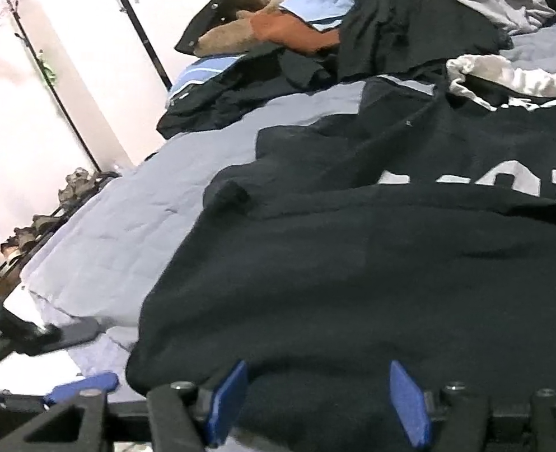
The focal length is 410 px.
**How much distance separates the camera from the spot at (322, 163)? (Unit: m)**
Depth: 0.394 m.

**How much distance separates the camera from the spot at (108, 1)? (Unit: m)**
Depth: 1.782 m.

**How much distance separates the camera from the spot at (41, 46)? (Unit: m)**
Depth: 1.771 m.

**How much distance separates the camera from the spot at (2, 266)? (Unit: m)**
Depth: 1.766 m.

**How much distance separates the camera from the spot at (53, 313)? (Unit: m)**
Depth: 0.470 m.

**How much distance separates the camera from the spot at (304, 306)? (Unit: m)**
Depth: 0.242 m.

